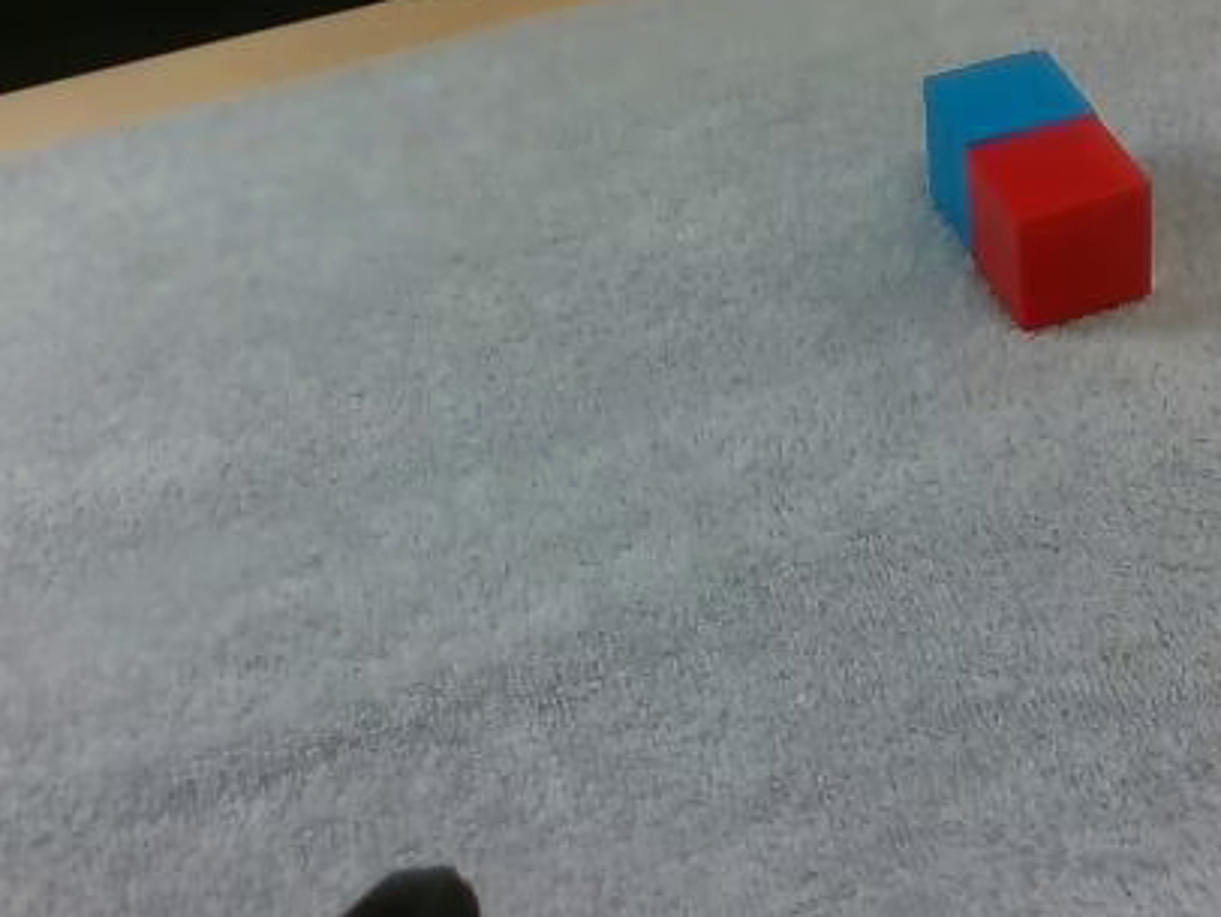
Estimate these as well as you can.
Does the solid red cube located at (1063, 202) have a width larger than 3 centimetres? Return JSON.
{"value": true}
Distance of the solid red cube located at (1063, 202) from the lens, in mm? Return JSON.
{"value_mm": 492}
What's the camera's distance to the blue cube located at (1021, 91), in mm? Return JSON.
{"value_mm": 535}
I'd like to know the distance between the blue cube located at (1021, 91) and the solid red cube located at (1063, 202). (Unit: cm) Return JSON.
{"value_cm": 6}
